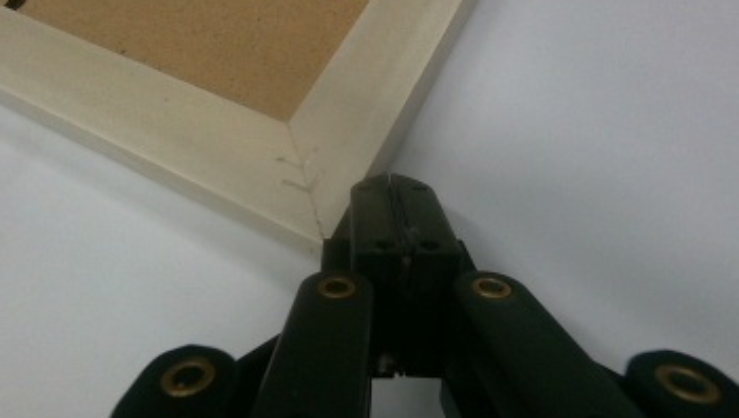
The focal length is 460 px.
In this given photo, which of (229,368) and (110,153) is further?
(110,153)

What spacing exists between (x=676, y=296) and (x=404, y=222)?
0.090 meters

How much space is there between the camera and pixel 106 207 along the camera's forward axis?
0.136 meters

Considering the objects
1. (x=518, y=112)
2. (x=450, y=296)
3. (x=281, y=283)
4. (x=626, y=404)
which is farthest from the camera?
(x=518, y=112)

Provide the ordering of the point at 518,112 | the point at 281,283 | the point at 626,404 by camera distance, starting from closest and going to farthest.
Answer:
the point at 626,404
the point at 281,283
the point at 518,112

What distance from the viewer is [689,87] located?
0.156 m

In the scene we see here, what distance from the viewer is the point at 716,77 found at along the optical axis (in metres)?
0.158

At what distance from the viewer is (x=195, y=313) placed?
113 millimetres

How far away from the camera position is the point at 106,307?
118mm

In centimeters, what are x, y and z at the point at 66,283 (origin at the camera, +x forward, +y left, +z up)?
(12.9, 8.9, -2.2)

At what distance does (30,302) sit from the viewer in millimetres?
132

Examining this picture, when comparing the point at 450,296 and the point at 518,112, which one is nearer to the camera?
the point at 450,296

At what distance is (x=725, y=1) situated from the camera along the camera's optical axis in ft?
0.558

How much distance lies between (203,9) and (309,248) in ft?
0.372

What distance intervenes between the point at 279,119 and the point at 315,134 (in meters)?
0.021

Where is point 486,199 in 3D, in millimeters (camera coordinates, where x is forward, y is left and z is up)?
(142, -35, 3)

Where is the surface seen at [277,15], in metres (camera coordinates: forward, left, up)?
(0.167, 0.034, 0.072)

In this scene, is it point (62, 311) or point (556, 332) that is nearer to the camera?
point (556, 332)

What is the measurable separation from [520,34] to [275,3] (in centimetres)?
9.1

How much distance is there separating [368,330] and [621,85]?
0.452ft

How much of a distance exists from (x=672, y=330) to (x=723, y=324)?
13 millimetres

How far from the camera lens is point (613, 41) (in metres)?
0.164

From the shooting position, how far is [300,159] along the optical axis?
4.87 inches
